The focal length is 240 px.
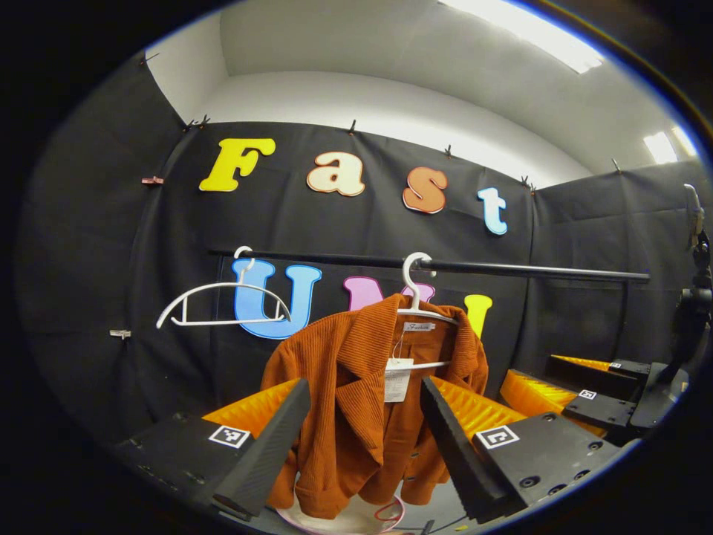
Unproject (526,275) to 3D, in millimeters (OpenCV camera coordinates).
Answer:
(240, 11, 274)

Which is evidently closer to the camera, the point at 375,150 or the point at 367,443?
the point at 367,443

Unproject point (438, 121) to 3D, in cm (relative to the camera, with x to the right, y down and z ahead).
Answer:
(59.0, -123.4, 136.7)

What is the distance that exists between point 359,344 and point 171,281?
34.60 inches

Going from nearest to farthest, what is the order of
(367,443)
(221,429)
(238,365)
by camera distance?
1. (221,429)
2. (367,443)
3. (238,365)

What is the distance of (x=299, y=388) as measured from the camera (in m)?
0.129

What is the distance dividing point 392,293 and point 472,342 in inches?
20.84

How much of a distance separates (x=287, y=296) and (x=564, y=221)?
1.234 m

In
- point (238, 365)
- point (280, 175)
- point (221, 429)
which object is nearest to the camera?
point (221, 429)

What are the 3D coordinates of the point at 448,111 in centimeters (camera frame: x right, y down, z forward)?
(72.0, -144.8, 141.7)

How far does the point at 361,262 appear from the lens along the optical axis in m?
0.384

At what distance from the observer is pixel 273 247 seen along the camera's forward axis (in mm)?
827

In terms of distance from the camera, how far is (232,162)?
83.2 cm

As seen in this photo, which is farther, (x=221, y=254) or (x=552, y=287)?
(x=552, y=287)

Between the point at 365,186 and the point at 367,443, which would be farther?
the point at 365,186

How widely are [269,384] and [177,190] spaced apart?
103.5cm

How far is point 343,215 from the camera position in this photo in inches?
35.21

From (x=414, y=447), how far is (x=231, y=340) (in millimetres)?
708

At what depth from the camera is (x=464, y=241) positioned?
954 mm

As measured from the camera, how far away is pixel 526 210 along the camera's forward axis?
1.033 meters

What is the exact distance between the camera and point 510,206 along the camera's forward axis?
102.0cm

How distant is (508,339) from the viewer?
94.3cm

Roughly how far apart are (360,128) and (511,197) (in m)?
0.905
